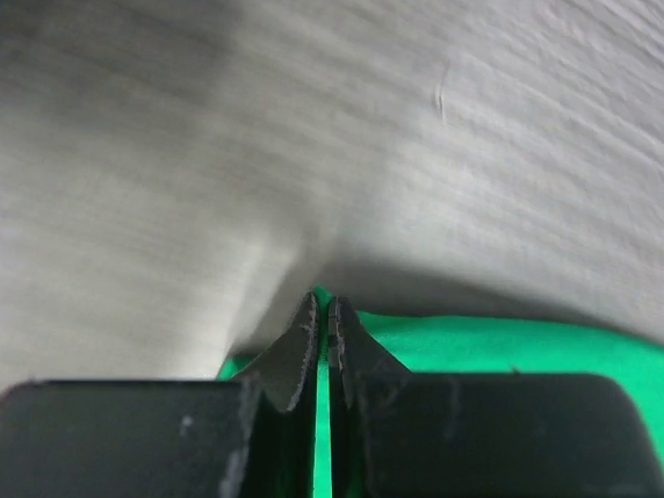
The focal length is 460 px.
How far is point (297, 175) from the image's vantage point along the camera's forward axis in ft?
0.510

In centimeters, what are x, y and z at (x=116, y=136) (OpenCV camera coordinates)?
(-6.8, -3.6, 14.4)

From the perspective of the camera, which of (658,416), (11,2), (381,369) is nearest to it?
(381,369)

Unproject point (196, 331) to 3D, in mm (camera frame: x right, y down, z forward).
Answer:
(-54, 33, 183)

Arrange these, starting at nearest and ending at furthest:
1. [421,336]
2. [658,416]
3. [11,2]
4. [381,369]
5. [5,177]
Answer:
1. [381,369]
2. [11,2]
3. [5,177]
4. [421,336]
5. [658,416]

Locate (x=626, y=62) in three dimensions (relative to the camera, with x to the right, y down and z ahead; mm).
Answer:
(97, -61, 147)

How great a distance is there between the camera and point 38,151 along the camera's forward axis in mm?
144

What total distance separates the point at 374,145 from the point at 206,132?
0.180ft

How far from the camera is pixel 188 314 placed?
178 millimetres

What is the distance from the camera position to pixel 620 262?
7.30 inches

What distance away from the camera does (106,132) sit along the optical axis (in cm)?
14.3

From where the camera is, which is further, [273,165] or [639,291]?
[639,291]

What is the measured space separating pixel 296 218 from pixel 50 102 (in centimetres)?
8.4

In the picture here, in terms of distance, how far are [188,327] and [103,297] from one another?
33 mm

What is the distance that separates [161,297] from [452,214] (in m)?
0.114

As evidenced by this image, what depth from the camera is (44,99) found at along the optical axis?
13.7 centimetres

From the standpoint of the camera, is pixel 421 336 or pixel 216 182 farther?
pixel 421 336

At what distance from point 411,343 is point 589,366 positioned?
0.088 m

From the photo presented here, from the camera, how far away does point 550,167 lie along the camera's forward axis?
162mm

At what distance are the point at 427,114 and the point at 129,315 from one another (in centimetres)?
13.3

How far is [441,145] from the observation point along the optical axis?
15.5cm

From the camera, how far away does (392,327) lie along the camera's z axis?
0.185m
